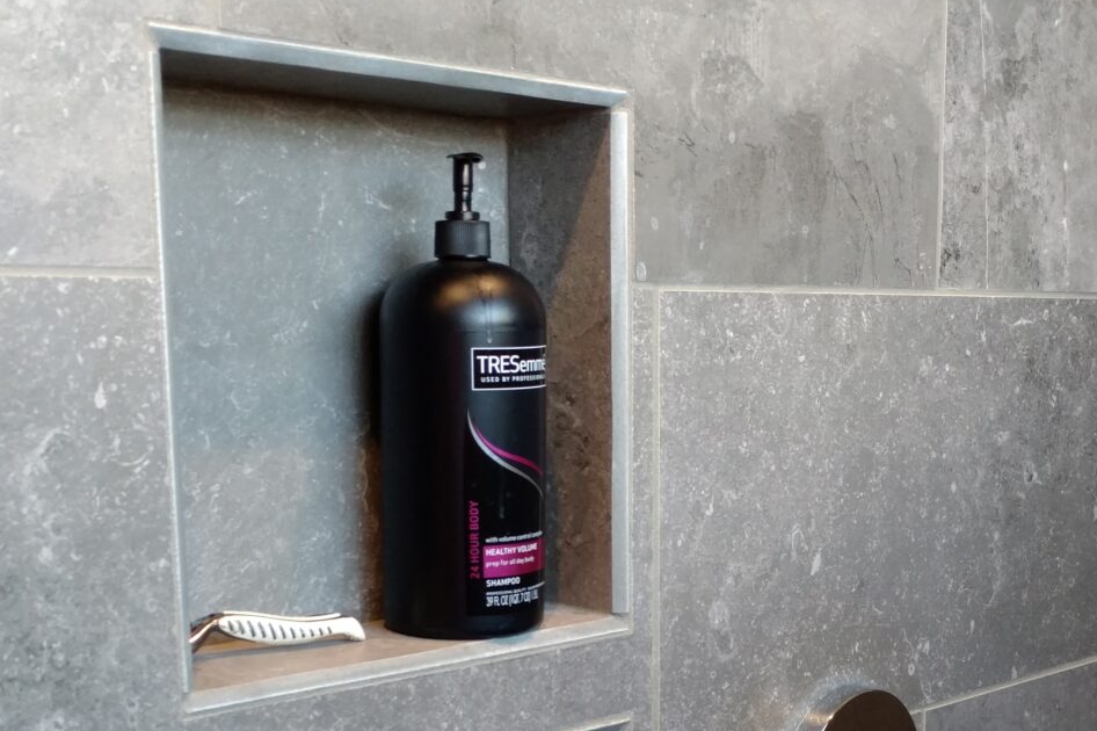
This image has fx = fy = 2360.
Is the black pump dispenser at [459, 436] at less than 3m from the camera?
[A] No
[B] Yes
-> [B] Yes
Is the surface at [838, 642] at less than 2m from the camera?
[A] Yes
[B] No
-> [A] Yes
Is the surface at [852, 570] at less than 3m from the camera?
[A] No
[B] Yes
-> [B] Yes
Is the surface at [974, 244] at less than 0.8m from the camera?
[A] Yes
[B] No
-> [B] No
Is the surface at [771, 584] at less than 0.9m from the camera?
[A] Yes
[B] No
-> [B] No
